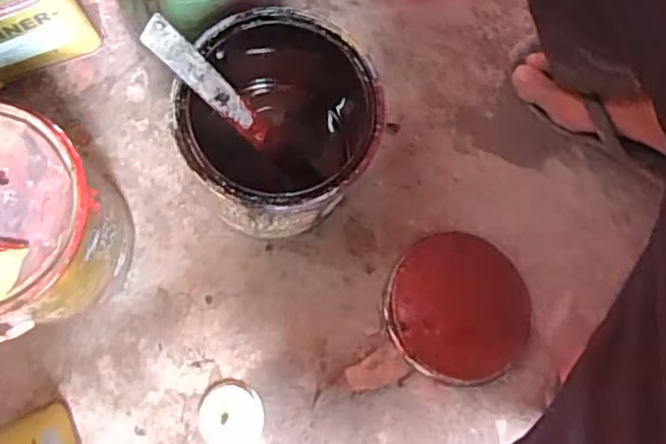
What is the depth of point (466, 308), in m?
0.633
